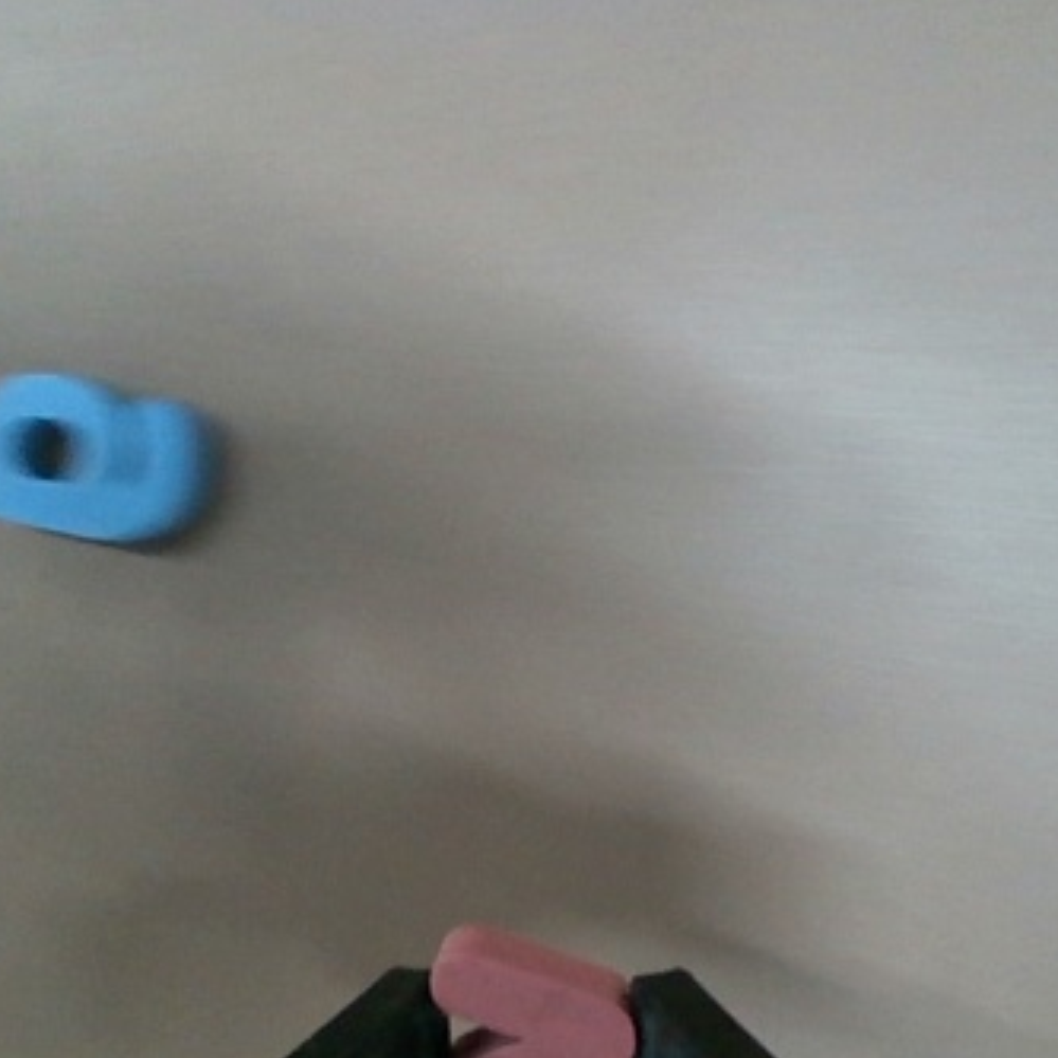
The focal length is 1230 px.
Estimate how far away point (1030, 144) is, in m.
0.18
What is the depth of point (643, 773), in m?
0.19
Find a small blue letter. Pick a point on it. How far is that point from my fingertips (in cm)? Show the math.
Where the fingertips would meet: pixel (542, 1008), depth ≈ 16.4 cm
Small blue letter: pixel (68, 459), depth ≈ 19.1 cm
Forward = object depth − fingertip depth = 19.1 − 16.4 = 2.7 cm
Right of the fingertips ≈ -7.6 cm
Down from the fingertips ≈ -7.6 cm
Straight-line distance = √(forward² + right² + down²) = √(2.7² + (-7.6)² + (-7.6)²) = 11.1 cm
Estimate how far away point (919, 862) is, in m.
0.19
